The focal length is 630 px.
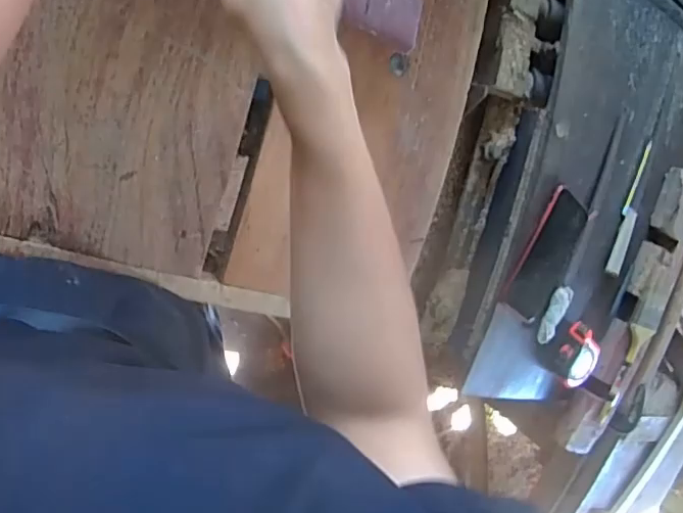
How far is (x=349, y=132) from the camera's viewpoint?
1.050ft

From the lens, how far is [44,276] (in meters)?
0.37

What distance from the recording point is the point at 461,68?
1.710 feet

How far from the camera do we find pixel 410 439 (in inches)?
12.92

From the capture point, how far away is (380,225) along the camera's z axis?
33.6cm

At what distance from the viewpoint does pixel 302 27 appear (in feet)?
0.99

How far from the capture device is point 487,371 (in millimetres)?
738

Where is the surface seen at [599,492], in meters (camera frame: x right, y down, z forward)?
(0.640, 0.537, 1.308)

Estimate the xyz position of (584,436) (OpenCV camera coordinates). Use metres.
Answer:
(0.363, 0.252, 0.826)

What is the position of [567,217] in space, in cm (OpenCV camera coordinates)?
(27.3, -3.6, 71.4)

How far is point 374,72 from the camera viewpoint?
0.49m

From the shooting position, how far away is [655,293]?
2.563 ft
